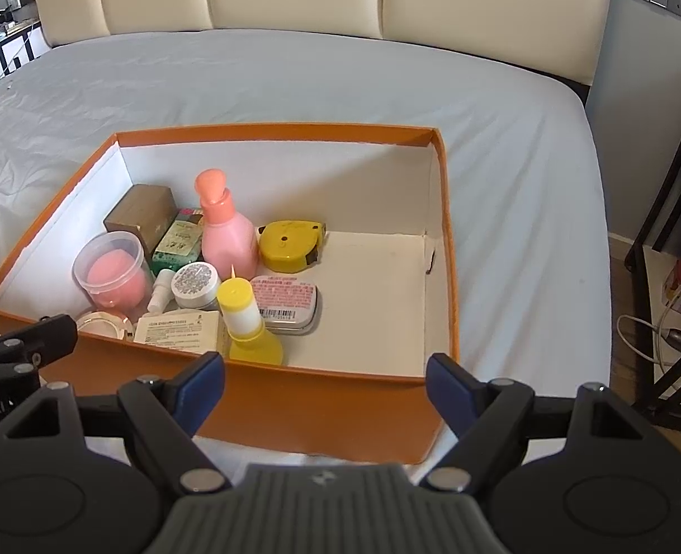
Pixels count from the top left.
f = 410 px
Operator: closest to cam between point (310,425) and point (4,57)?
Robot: point (310,425)
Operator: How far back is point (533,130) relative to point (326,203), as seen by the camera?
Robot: approximately 16.1 centimeters
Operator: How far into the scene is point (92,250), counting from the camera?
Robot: approximately 31.5 centimeters
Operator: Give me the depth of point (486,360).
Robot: approximately 30.0 centimeters
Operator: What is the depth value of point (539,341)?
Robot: approximately 30.7 centimeters
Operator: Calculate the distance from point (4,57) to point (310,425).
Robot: approximately 177.7 centimeters
